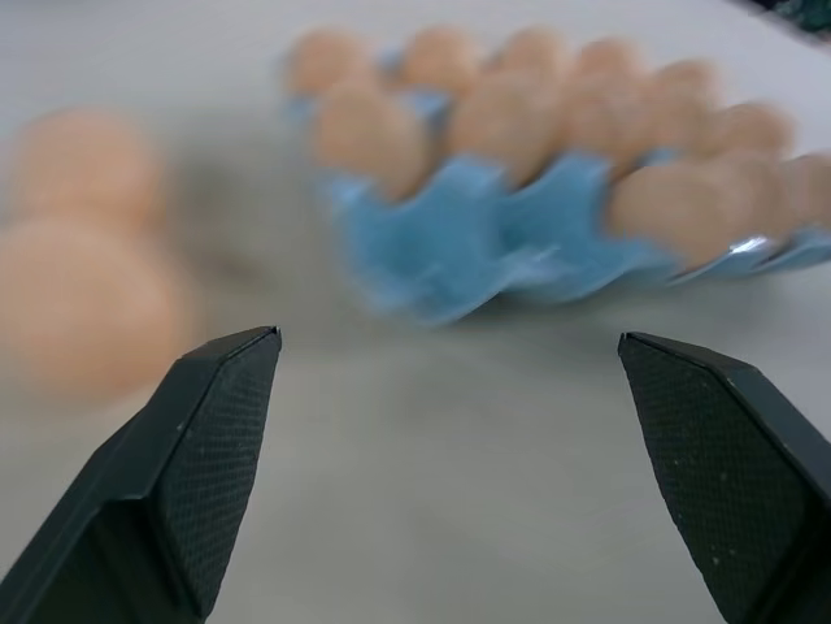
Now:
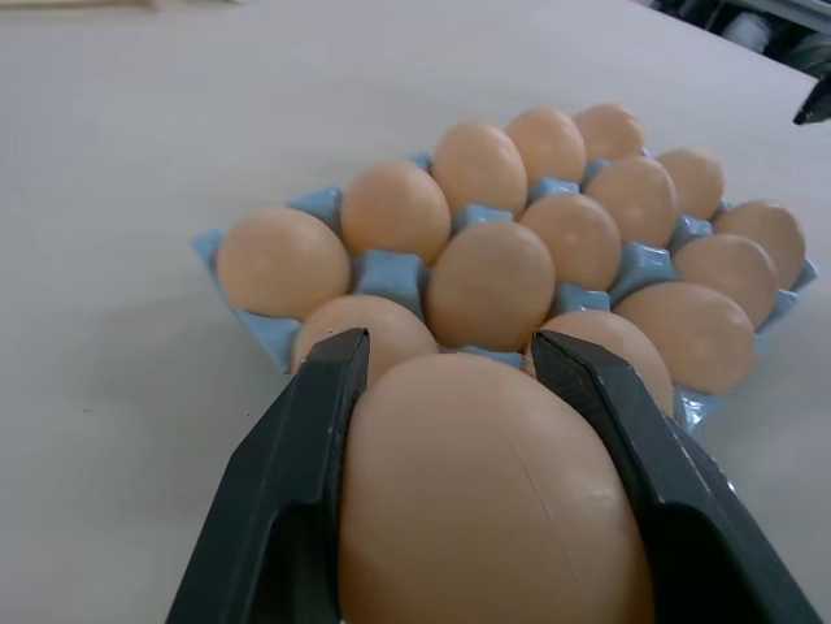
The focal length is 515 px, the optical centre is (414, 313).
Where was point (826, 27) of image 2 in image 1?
out of view
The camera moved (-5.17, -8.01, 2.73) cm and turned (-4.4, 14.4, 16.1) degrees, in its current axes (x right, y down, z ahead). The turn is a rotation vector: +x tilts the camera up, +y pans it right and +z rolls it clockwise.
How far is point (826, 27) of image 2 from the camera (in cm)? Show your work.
Same point in image 1: out of view, so can't triangulate
Estimated depth ≈ 94.2 cm
